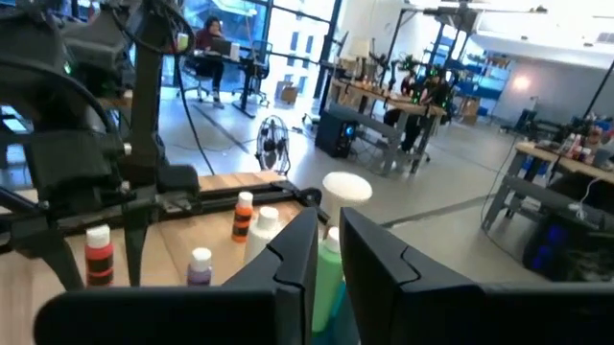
In the gripper's camera frame, the direction toward the light green bottle at (329, 276) is down.
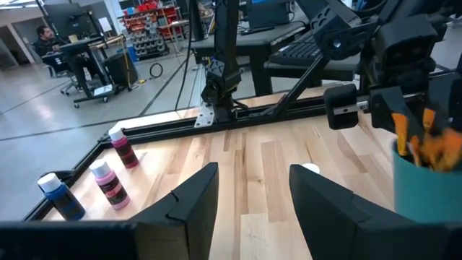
In the gripper's camera frame, the direction toward the teal cup at (427, 188) is down.
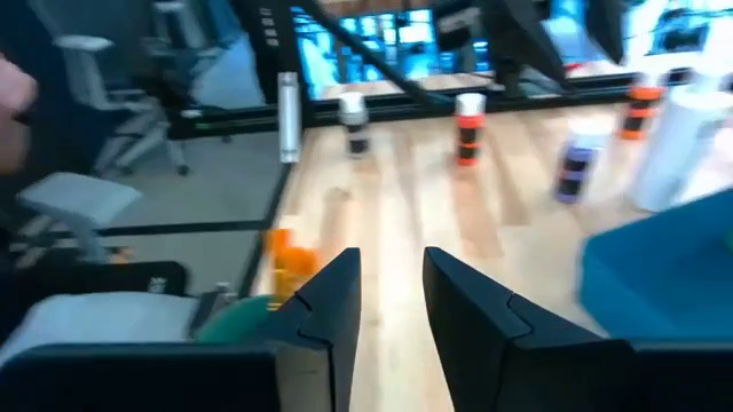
In the gripper's camera frame, the direction toward the white bottle at (695, 110) is up.
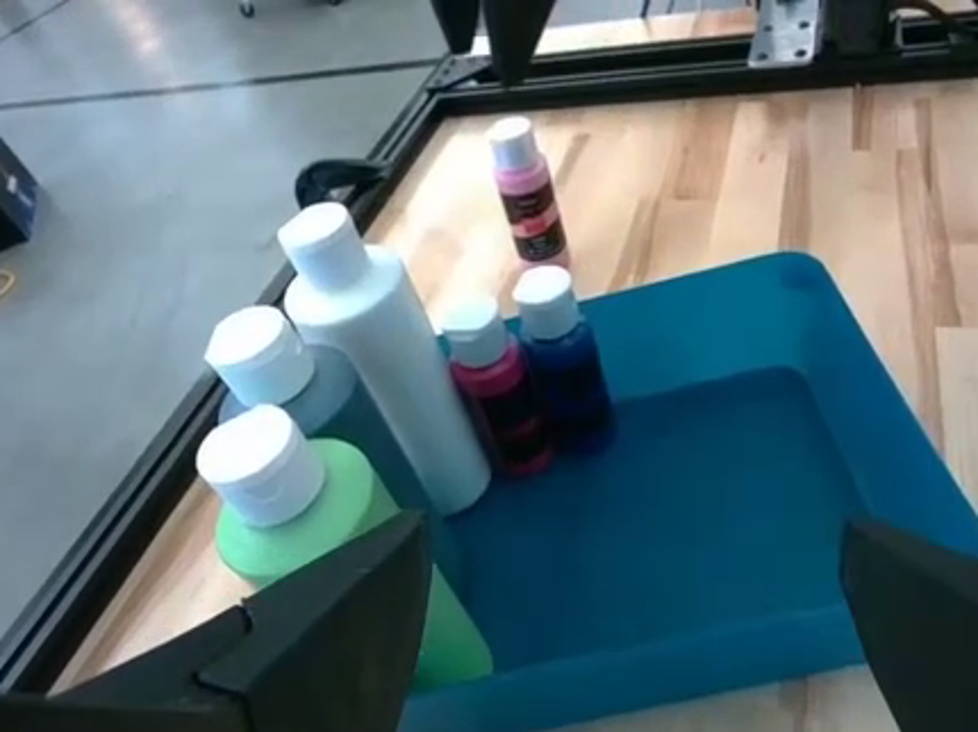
In the gripper's camera frame, the direction toward the tray at (651, 599) is down.
